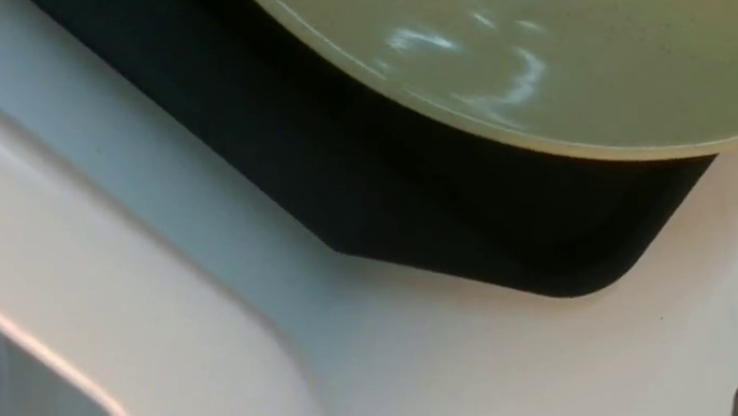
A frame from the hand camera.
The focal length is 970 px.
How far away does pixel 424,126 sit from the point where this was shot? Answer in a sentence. It's 27.5 cm away.
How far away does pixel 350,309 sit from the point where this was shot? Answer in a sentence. It's 28.1 cm away.
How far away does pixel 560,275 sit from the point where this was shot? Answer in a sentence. It's 27.6 cm away.
